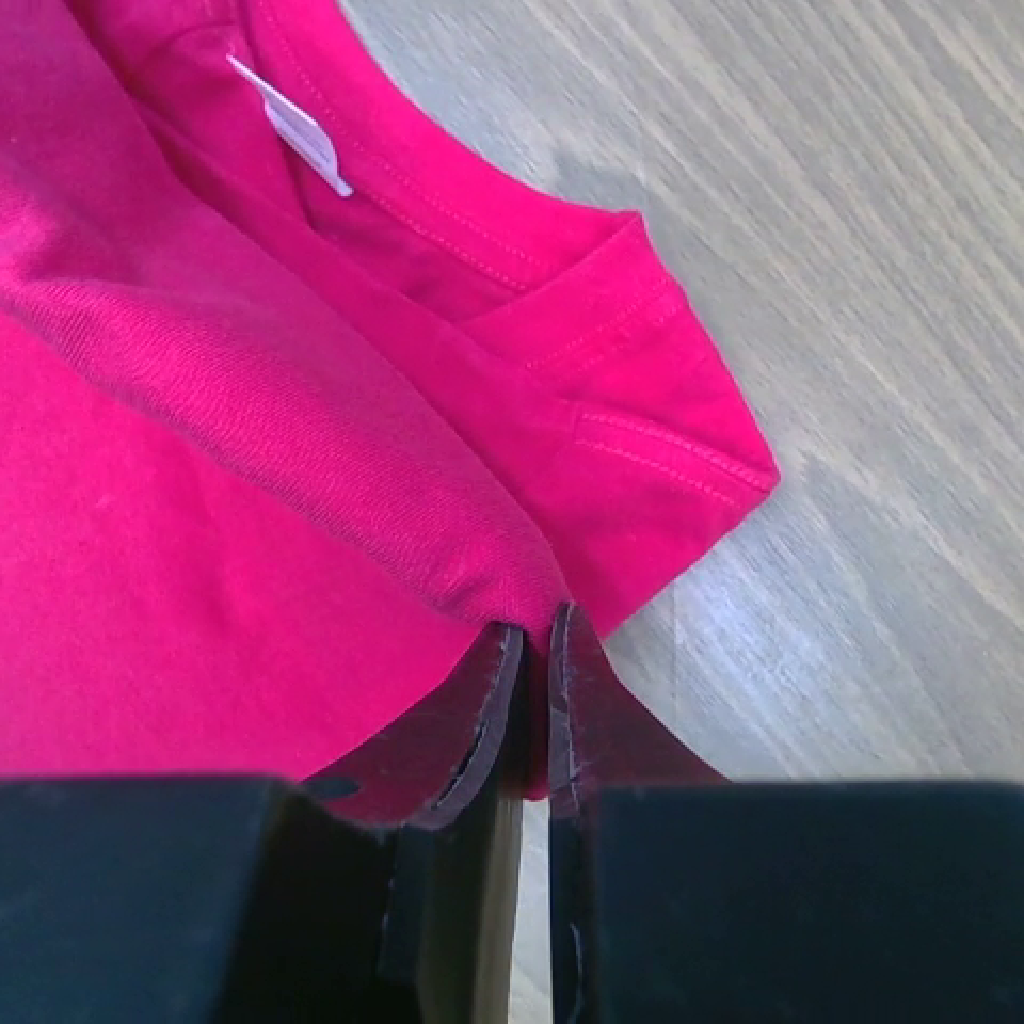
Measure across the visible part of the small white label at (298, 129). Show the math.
Physical size: about 3.8 cm
Endpoints: (227, 58), (338, 170)
Size in the image = sqrt((338 - 227)^2 + (170 - 58)^2) = 158 px
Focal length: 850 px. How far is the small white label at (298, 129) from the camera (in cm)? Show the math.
Distance = focal length * physical size / size in the image = 850 * 3.8 / 158 = 20.4 cm
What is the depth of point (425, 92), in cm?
22.7
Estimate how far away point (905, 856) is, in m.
0.032
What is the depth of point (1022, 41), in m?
0.226
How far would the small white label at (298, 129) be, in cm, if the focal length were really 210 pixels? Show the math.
Distance = focal length * physical size / size in the image = 210 * 3.8 / 158 = 5.1 cm
